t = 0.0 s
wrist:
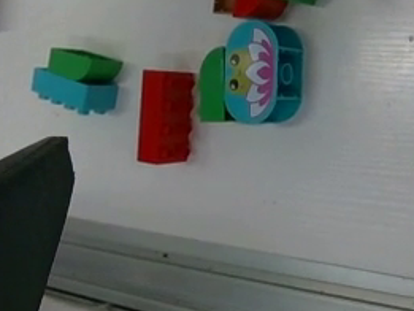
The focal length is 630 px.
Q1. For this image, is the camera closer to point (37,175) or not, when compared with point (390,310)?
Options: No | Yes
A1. Yes

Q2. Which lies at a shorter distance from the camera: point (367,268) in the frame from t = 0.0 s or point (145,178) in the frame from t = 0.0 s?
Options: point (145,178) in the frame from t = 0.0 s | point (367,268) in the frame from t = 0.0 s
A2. point (367,268) in the frame from t = 0.0 s

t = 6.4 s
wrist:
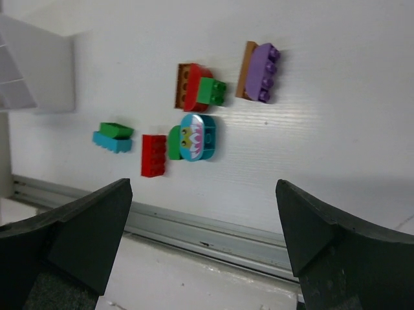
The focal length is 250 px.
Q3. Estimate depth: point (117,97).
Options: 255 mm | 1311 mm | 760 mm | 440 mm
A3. 440 mm

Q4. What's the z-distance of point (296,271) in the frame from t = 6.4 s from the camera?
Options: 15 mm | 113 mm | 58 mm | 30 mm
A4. 113 mm

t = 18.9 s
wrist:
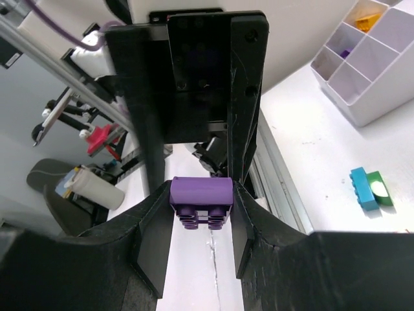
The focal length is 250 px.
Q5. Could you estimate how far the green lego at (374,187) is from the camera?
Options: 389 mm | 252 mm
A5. 389 mm

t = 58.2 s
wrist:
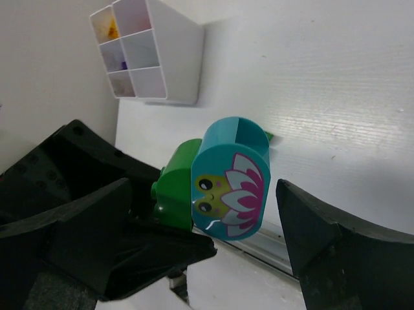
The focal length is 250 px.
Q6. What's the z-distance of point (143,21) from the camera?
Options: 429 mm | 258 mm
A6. 429 mm

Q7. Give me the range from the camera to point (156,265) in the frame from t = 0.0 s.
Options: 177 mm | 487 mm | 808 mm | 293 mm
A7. 487 mm

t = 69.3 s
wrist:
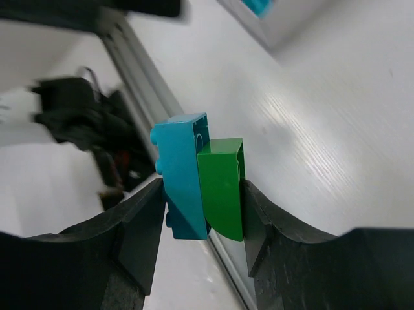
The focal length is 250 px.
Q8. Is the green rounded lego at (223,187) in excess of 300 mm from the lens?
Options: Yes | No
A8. No

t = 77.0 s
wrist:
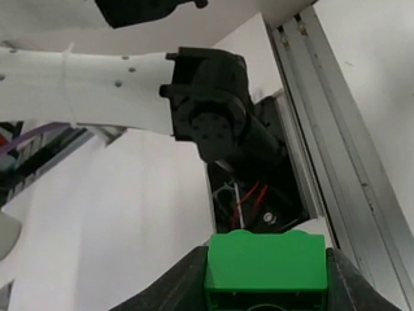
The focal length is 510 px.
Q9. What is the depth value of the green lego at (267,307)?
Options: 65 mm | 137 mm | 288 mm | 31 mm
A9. 137 mm

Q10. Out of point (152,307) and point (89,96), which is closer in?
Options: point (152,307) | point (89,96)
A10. point (152,307)

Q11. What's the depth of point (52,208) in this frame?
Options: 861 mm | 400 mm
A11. 861 mm

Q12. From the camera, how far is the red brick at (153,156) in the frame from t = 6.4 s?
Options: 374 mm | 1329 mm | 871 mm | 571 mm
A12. 374 mm

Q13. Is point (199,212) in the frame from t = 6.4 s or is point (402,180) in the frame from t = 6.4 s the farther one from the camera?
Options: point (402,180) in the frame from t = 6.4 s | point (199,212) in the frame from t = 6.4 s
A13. point (199,212) in the frame from t = 6.4 s

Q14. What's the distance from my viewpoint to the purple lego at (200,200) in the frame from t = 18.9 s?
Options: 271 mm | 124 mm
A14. 124 mm

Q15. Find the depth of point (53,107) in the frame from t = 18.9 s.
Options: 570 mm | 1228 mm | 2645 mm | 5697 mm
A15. 1228 mm

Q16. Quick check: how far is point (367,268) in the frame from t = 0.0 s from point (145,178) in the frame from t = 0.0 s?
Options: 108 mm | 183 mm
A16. 183 mm

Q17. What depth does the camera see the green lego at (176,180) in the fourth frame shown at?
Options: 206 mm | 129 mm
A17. 129 mm

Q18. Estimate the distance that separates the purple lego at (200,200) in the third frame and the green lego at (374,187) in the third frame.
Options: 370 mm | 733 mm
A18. 370 mm

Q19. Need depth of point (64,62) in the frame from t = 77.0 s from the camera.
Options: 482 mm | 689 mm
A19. 482 mm

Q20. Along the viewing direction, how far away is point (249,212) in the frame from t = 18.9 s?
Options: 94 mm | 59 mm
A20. 94 mm

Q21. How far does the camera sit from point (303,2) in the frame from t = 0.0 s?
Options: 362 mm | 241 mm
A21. 362 mm

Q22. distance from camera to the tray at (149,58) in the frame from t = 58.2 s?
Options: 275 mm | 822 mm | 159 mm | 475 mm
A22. 475 mm

